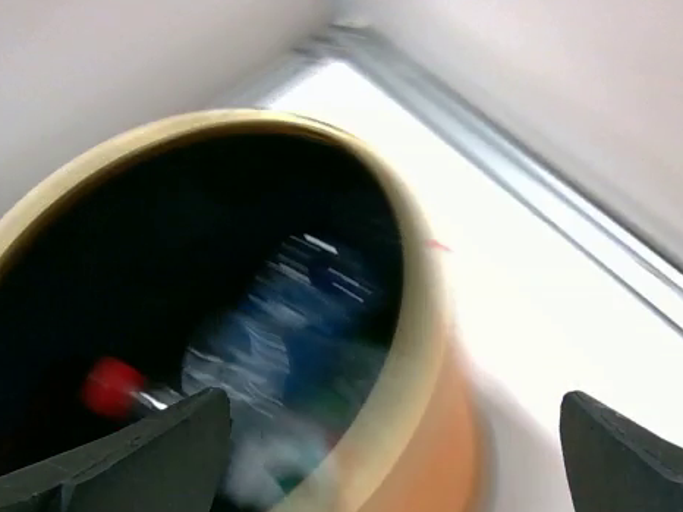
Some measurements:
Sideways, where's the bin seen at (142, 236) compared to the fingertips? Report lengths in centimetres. left: 14.3cm
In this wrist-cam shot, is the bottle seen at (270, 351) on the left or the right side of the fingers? left
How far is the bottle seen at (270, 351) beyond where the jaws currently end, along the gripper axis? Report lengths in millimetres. 118mm
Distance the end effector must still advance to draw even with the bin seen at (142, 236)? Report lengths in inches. 6.1in
